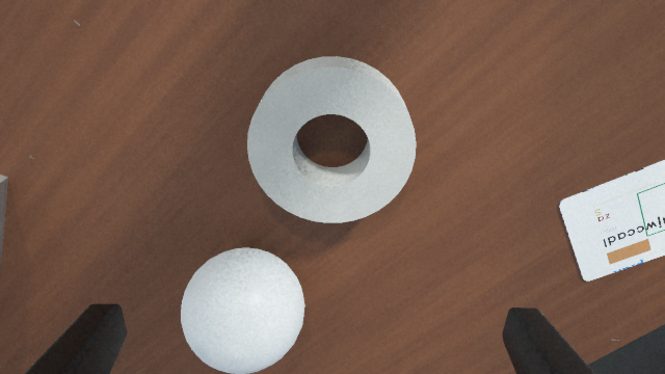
Checking the card at (617, 222) against the ball at (242, 311), the farther from the camera turns out to be the card.
In the real scene, the card at (617, 222) and the ball at (242, 311) are separated by 182 mm, point to point.
The camera's distance to the spot at pixel (547, 225) comes out to 222 mm.
The distance separating the spot at pixel (217, 281) and the spot at pixel (547, 225) is roughly 158 mm.
In camera coordinates, the spot at pixel (428, 98) has a depth of 193 mm.
Between the spot at pixel (164, 138) and the spot at pixel (418, 86), the distance is 115 mm.
From where the picture was taken, the spot at pixel (217, 281) is about 192 mm away.
From the viewpoint of this photo, the spot at pixel (129, 76) is 192 mm away.
